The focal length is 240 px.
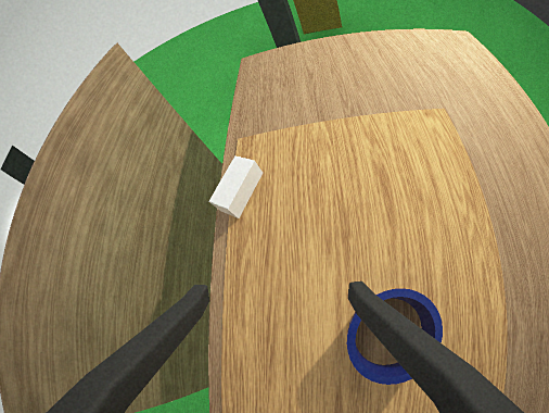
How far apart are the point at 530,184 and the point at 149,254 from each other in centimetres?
78.9

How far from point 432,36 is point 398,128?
0.361m

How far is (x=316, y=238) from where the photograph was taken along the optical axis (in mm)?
279

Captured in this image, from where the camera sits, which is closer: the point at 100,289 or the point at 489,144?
the point at 489,144

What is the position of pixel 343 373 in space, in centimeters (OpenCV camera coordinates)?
(7.5, 18.1, 20.4)

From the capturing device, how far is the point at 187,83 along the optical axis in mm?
2215

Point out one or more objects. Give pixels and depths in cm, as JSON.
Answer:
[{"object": "block", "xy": [237, 186], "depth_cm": 30.4}]

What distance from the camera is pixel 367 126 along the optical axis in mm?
320

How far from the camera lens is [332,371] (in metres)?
0.209

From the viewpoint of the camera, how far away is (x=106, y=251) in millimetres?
409

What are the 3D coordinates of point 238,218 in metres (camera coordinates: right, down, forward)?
(-0.051, 0.017, 0.325)

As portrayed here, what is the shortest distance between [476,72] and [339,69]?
0.995 ft

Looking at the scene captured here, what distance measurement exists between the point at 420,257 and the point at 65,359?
1.946ft

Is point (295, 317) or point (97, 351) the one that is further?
point (97, 351)

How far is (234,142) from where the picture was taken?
0.393m

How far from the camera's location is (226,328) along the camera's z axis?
0.265 m

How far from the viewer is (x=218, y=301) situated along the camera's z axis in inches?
11.27

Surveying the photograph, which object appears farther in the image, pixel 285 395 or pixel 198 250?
pixel 198 250
